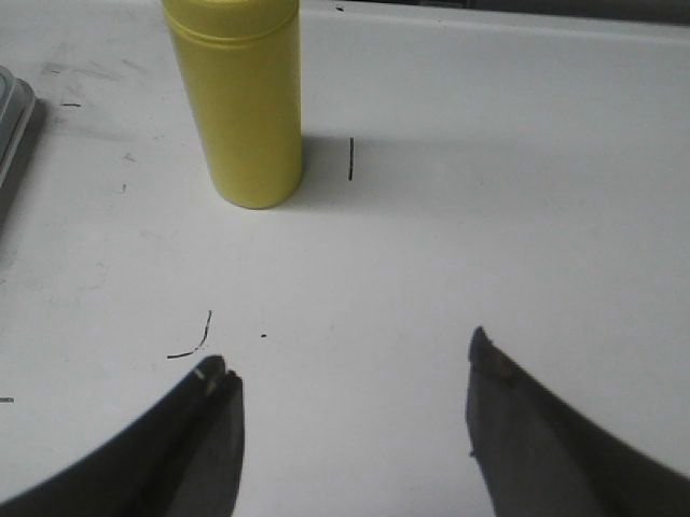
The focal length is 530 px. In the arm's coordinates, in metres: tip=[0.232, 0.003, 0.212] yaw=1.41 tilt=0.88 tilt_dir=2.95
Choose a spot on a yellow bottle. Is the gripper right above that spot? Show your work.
Yellow bottle: pixel (235, 45)
Going straight down, the gripper lands at: (343, 486)
Gap right in the picture ≈ -0.047 m
Gap up in the picture ≈ 0.163 m
Picture right, in the arm's axes = (cos(yaw), sin(yaw)) = (cos(1.41), sin(1.41)) = (0.160, 0.987)
Picture up, in the arm's axes = (-sin(yaw), cos(yaw)) = (-0.987, 0.160)
Move = gap right × picture right + gap up × picture up = -0.047 × (0.160, 0.987) + 0.163 × (-0.987, 0.160) = (-0.168, -0.020) m
New position = tip + move = (0.232, 0.003) + (-0.168, -0.020) = (0.064, -0.017) m
Length of the move = √((-0.168)² + (-0.020)²) = 0.169 m
Lined up (within 0.02 m)? 0.169 ≥ 0.02, so no
